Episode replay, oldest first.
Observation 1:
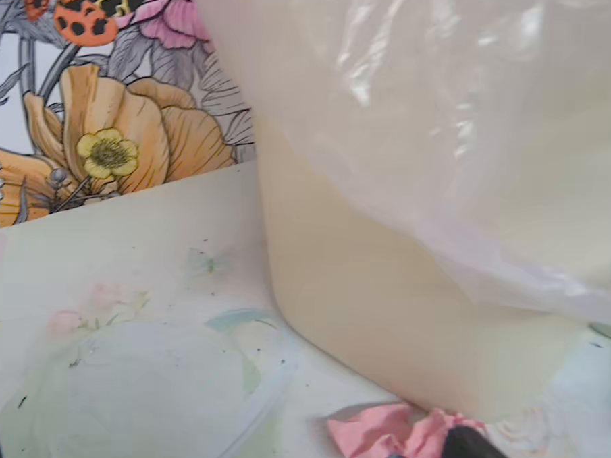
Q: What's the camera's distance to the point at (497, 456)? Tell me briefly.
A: About 0.092m from the camera.
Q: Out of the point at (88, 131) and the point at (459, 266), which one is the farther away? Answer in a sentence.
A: It would be the point at (88, 131).
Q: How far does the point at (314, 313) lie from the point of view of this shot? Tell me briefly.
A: 0.310m.
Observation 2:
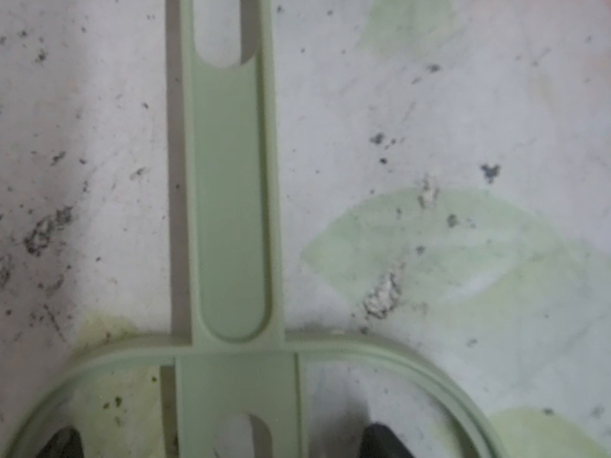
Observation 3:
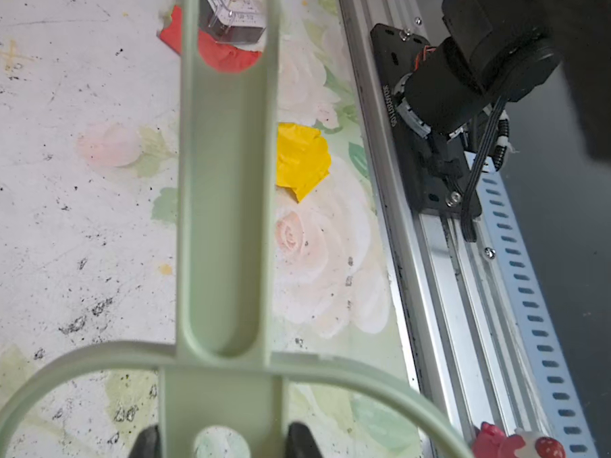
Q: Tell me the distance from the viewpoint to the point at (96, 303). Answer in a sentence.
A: It's roughly 0.244m from the lens.
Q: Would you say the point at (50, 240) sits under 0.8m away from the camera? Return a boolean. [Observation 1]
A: True
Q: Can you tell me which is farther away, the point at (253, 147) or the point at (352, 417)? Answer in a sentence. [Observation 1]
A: My answer is the point at (253, 147).
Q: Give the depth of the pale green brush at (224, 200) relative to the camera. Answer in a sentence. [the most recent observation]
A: The pale green brush at (224, 200) sits about 0.085m away.
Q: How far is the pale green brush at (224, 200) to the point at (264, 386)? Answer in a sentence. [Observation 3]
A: They're about 0.034m apart.
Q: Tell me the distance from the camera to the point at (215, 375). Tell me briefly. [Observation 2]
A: Approximately 0.099m.
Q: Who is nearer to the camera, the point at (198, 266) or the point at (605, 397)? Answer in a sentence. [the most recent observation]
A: The point at (198, 266) is closer.
